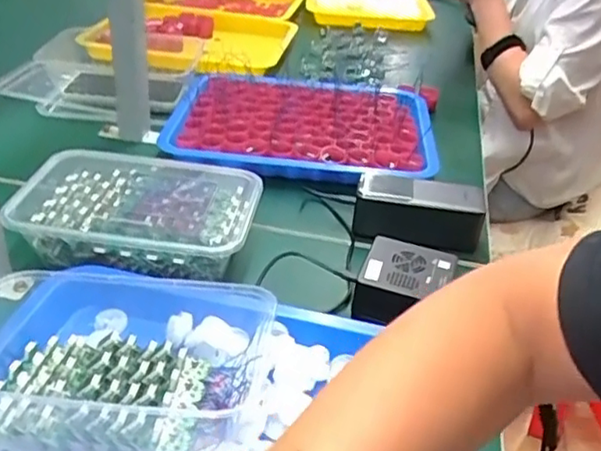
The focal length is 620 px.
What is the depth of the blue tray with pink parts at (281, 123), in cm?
81.9
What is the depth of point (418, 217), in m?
0.62
